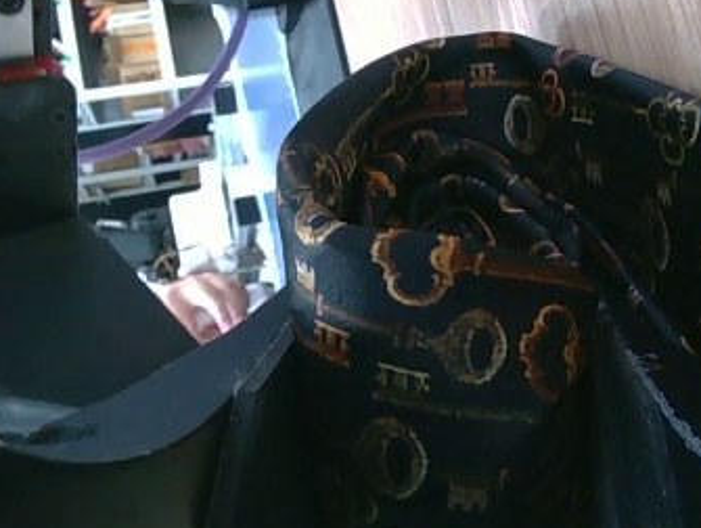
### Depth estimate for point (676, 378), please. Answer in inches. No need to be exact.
3

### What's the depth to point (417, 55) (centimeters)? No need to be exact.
14

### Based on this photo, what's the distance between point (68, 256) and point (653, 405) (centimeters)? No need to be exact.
16

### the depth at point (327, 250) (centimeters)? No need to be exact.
10

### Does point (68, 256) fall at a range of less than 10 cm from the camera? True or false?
False.

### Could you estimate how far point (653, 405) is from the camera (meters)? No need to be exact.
0.08

